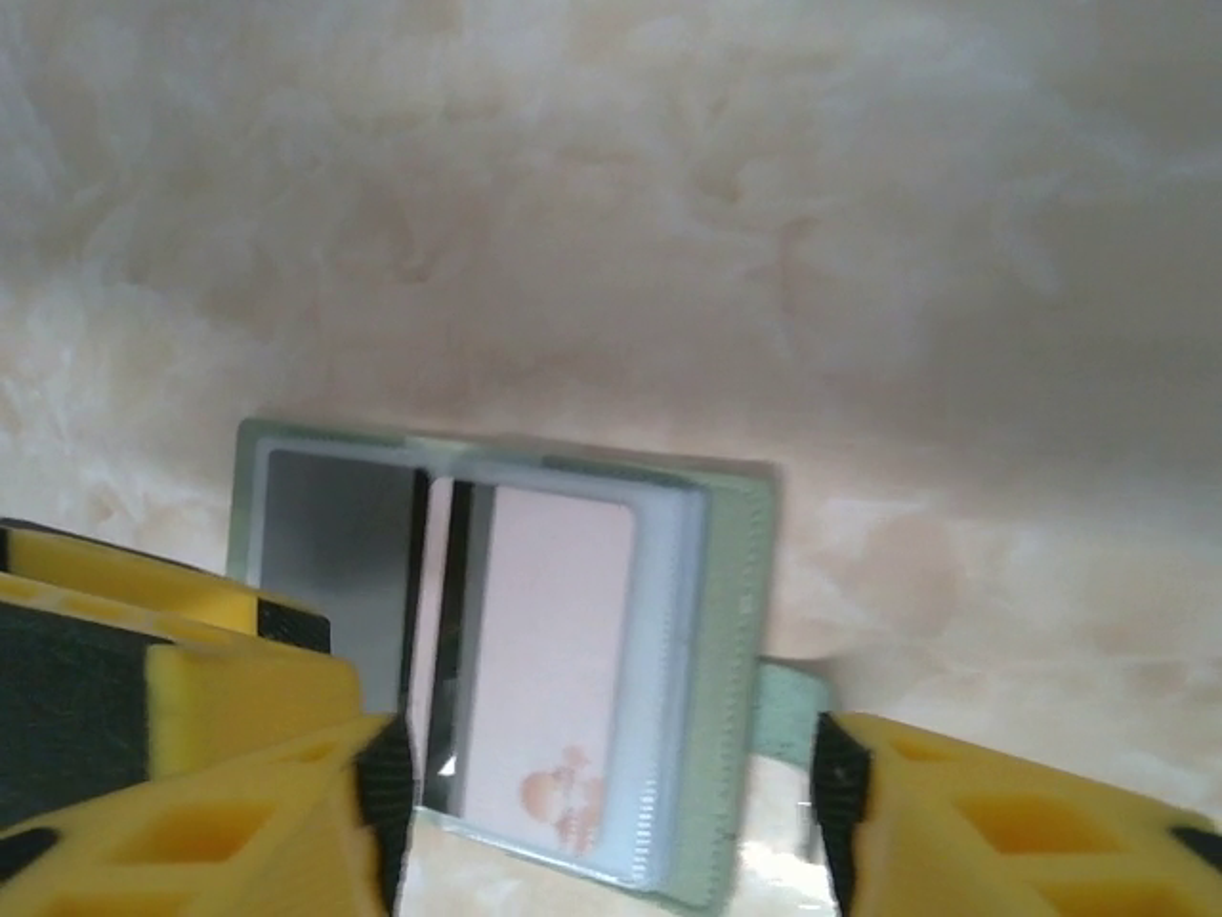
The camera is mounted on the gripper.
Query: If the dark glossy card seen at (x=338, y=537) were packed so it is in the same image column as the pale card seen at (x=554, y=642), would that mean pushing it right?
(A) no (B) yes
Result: (B)
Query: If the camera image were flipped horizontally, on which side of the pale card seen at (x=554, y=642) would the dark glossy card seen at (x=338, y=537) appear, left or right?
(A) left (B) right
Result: (B)
